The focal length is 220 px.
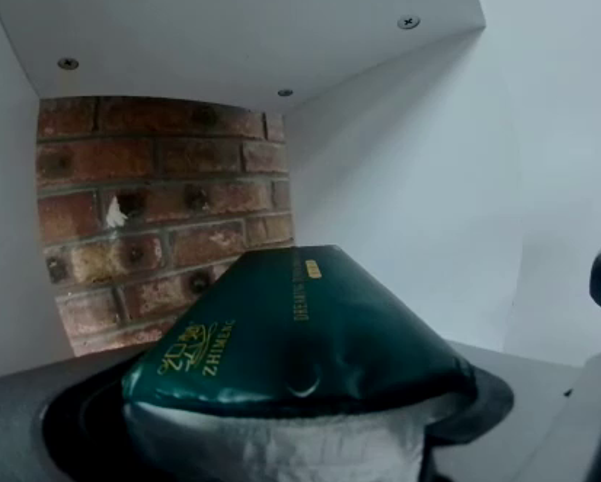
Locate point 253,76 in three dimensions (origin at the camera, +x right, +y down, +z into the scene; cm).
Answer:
(-3.8, -14.0, 15.7)

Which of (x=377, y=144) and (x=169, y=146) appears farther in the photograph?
(x=169, y=146)

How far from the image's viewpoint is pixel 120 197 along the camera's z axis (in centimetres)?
20.8

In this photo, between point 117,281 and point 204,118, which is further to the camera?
point 204,118

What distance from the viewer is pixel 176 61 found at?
11.7 centimetres

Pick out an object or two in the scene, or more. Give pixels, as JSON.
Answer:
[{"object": "pack", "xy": [303, 337]}]

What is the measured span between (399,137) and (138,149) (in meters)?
0.282

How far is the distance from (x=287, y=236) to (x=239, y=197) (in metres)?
0.111

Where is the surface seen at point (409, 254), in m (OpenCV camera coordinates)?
(0.091, 0.011, 0.174)

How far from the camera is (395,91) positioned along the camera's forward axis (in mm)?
151

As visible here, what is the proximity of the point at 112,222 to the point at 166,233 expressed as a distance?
6.7 cm

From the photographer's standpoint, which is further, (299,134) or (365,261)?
(299,134)

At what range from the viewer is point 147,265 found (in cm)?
23.6

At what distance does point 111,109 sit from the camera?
0.184m

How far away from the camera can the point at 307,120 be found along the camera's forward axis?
226 millimetres

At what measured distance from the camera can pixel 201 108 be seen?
260mm

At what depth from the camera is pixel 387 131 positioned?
0.165 meters

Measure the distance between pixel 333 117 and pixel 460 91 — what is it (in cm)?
11.7
